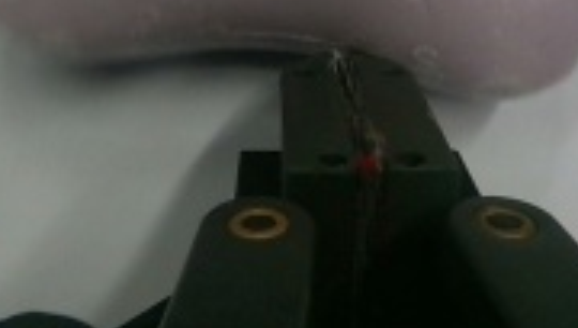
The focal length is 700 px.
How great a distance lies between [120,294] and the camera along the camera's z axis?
0.108 meters

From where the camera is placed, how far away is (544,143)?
0.121 metres

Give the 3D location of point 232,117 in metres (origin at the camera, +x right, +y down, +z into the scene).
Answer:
(-0.010, -0.008, 0.118)

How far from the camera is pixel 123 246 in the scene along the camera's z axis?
4.33 inches

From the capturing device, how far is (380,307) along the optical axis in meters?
0.079

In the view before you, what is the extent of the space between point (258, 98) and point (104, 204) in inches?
1.22

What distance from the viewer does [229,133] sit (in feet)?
0.384

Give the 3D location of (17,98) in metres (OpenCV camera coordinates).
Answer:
(-0.046, -0.011, 0.116)

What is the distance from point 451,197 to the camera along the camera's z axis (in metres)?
0.076

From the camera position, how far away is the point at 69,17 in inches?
3.99

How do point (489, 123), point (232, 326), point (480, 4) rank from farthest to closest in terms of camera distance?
point (489, 123) → point (480, 4) → point (232, 326)

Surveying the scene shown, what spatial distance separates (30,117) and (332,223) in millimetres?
62

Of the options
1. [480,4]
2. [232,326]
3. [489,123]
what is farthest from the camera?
[489,123]

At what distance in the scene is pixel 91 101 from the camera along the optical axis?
117 millimetres

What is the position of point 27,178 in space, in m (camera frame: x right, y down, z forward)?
(-0.042, 0.002, 0.112)

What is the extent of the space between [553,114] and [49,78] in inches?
3.46

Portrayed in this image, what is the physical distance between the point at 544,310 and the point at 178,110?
73mm

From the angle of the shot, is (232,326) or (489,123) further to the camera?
(489,123)

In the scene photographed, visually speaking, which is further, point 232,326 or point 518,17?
point 518,17

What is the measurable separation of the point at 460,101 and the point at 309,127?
0.049 m

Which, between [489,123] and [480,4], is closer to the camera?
[480,4]

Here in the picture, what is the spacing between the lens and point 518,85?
108 mm
